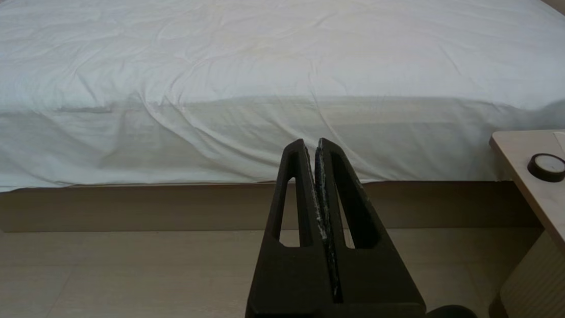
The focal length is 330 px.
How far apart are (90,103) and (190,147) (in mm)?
237

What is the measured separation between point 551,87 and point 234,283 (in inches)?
35.96

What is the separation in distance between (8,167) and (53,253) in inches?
14.68

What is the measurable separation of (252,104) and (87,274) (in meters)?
0.789

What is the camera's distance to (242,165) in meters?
0.785

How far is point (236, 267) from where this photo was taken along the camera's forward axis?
100.8 cm

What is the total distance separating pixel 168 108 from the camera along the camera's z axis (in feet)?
2.388

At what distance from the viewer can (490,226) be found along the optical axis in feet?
3.540

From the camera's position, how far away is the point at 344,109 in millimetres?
691

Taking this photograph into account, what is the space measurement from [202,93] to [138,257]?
0.637m

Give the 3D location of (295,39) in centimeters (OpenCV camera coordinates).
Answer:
(3.4, -31.2, 86.2)

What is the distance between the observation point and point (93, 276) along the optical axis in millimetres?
1022

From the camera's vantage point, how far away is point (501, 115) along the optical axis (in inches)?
25.88

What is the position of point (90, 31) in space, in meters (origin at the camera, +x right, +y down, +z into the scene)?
(-0.580, -0.386, 1.007)

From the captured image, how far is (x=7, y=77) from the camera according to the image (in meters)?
0.801

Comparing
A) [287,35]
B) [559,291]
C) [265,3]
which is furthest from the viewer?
[265,3]

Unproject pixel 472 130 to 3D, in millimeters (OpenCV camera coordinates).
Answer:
(400, -59, 682)

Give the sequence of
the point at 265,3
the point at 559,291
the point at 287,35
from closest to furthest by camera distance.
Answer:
the point at 559,291
the point at 287,35
the point at 265,3

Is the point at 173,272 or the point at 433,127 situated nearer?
the point at 433,127

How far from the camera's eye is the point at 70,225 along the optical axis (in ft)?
3.737

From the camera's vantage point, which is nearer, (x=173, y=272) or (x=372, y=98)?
(x=372, y=98)

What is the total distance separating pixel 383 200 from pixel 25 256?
1172 millimetres

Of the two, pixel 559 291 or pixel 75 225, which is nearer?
pixel 559 291
